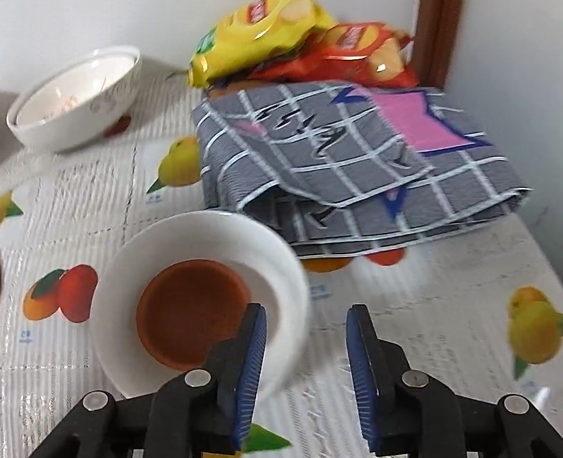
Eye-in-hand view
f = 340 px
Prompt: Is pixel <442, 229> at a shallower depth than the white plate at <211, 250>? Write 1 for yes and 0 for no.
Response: 0

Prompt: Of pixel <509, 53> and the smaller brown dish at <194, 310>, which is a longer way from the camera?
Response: pixel <509, 53>

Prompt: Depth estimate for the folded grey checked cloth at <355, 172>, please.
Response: 265 millimeters

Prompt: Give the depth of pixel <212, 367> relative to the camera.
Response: 83 millimeters

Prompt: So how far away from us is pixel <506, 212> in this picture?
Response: 237 millimeters

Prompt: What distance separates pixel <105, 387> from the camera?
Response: 192 millimeters

